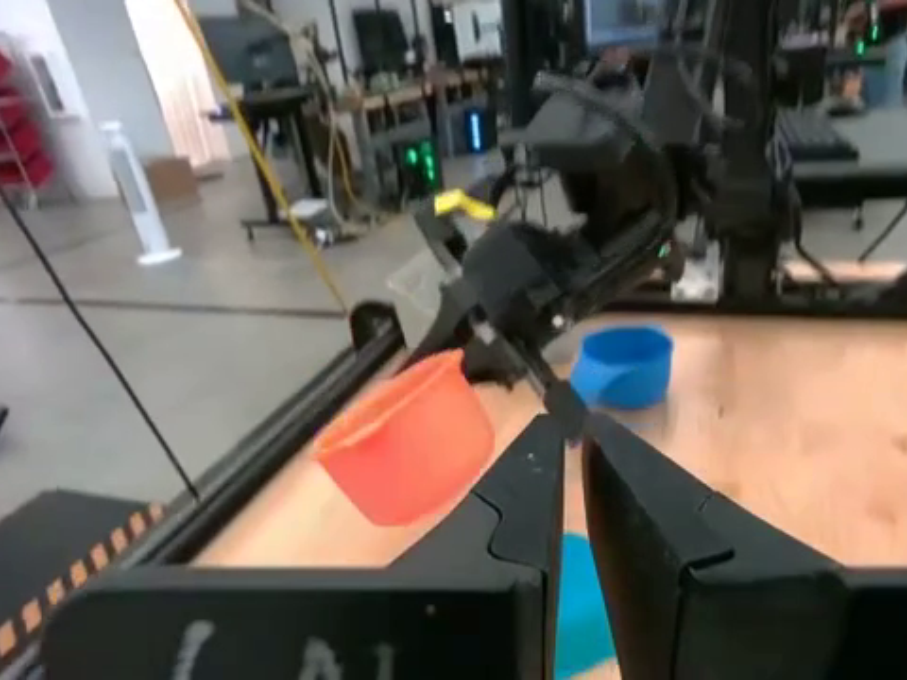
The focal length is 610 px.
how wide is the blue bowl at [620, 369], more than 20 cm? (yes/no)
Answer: no
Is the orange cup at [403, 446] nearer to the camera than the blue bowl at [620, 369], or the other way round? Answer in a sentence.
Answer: Pretty sure it's the orange cup.
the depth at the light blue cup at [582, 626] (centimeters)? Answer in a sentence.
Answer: I'd estimate 30.3 cm.
